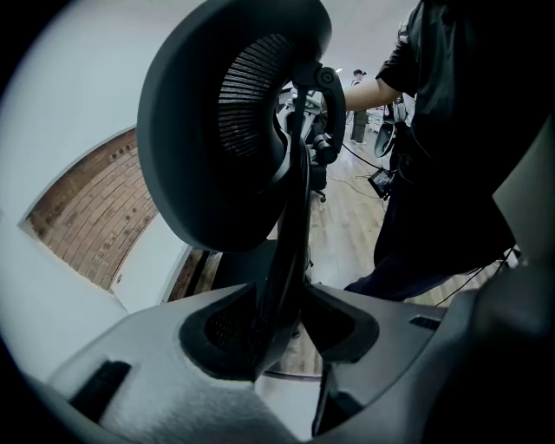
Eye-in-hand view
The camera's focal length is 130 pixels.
<question>Check if the spot at x=335, y=199 is closer to camera than the spot at x=350, y=159.</question>
<answer>yes</answer>
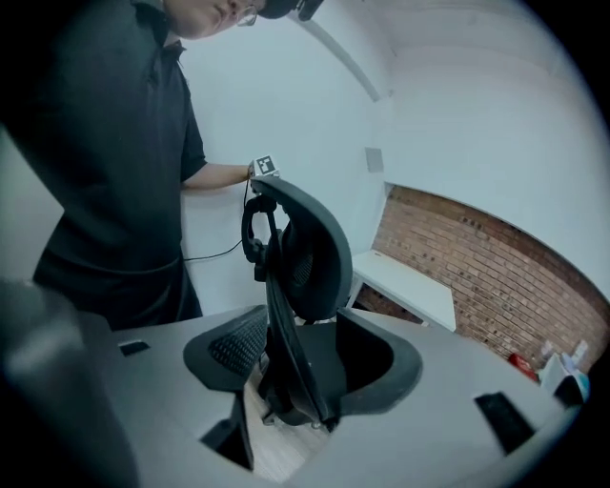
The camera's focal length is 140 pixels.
<question>Check if the spot at x=385, y=163 is closer to camera than the spot at x=331, y=122.</question>
<answer>no</answer>
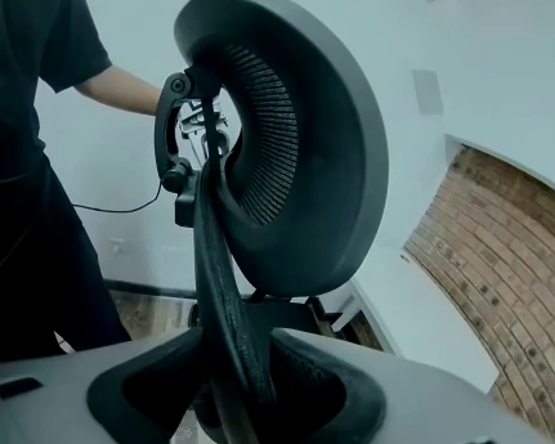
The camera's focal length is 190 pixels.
<question>Check if the spot at x=402, y=258 is closer to camera than the spot at x=113, y=117.</question>
<answer>no</answer>
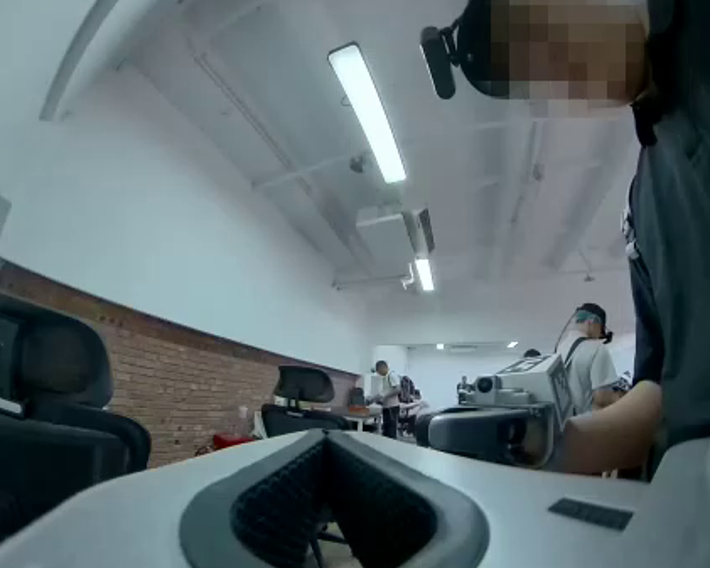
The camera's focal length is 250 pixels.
<question>Check if the spot at x=98, y=265 is closer to camera than the spot at x=184, y=341.</question>
<answer>yes</answer>
